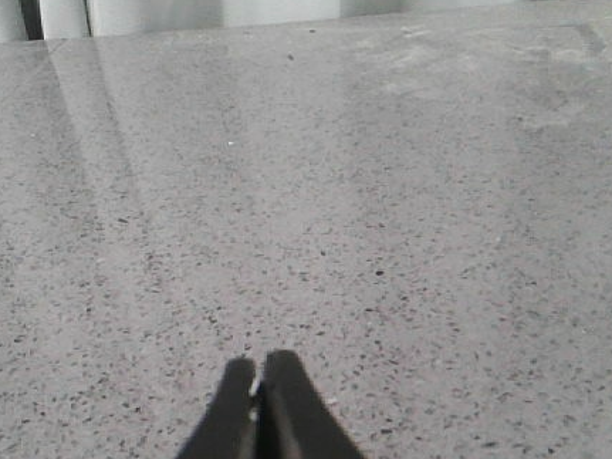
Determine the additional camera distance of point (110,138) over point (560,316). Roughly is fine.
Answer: About 7 inches.
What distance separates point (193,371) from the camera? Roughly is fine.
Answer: About 9 inches.
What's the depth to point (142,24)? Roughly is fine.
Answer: About 25 inches from the camera.
